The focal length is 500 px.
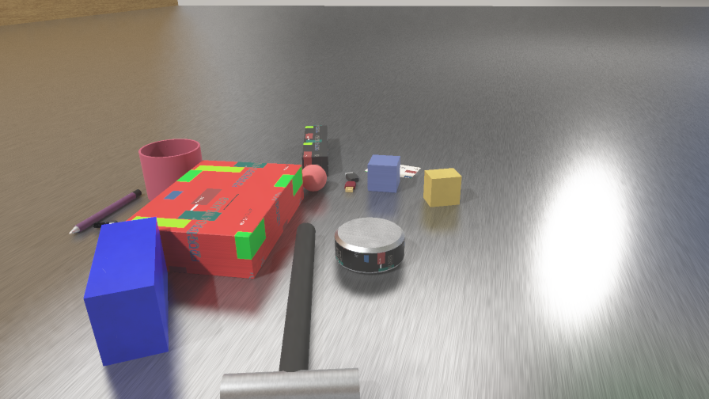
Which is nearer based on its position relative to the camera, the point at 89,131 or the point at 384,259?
the point at 384,259

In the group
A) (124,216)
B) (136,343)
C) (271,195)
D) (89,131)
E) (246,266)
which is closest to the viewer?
(136,343)

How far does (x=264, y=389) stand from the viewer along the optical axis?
15.51 inches

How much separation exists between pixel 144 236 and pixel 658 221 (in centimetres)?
66.3

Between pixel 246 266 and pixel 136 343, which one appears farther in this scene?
pixel 246 266

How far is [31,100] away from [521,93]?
4.542 feet

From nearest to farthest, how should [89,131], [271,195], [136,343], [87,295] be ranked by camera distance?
[87,295] < [136,343] < [271,195] < [89,131]

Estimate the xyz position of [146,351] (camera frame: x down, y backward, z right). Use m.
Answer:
(0.141, -0.460, -0.192)

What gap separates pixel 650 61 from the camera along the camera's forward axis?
1838 millimetres

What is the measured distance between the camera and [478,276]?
0.574 meters

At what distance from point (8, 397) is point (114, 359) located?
0.083 meters

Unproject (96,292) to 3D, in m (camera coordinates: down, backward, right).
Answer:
(0.080, -0.428, -0.221)

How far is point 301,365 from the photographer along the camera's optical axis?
0.417 metres

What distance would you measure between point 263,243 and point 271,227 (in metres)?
0.035

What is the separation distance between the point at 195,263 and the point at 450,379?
1.042 ft

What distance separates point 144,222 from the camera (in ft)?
1.792

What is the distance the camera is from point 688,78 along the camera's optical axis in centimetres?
154.8

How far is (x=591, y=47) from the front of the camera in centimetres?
218.2

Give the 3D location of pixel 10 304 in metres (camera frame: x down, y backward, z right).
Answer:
(0.113, -0.539, -0.371)

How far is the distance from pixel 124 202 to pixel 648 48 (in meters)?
2.193

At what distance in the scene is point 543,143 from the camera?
3.285ft

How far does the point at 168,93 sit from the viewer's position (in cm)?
146.5
